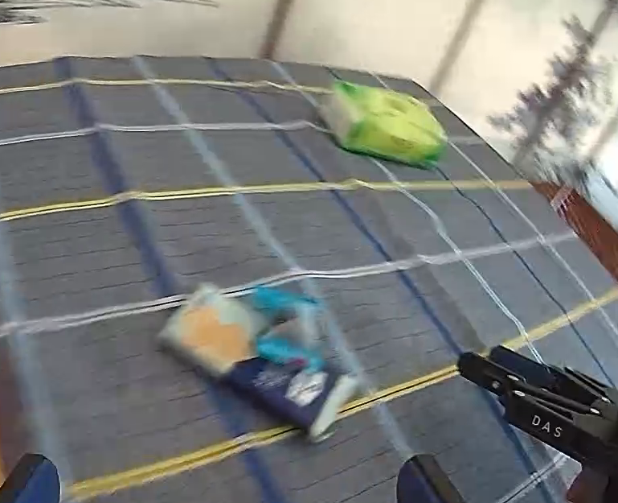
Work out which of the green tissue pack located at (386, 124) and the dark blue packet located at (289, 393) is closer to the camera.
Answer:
The dark blue packet.
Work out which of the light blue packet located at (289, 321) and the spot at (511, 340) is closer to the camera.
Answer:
The light blue packet located at (289, 321).
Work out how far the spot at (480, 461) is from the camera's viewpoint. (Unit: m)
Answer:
About 0.322 metres.
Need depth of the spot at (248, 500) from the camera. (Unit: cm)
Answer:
About 24.3 centimetres.
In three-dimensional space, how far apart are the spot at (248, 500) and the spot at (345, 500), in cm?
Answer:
About 6.0 centimetres.
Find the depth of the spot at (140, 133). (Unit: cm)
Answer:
About 45.8 centimetres.
